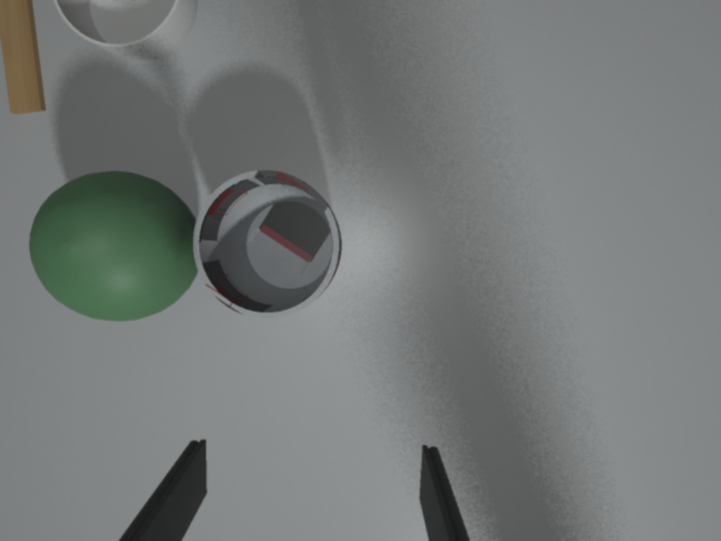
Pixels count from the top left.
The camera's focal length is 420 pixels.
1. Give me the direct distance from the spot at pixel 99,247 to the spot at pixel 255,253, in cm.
Around 7 cm
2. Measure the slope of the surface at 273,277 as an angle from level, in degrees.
Around 0°
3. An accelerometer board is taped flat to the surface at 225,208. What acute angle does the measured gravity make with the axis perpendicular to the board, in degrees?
Around 86°
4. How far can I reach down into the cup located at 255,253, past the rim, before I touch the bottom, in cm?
Around 4 cm
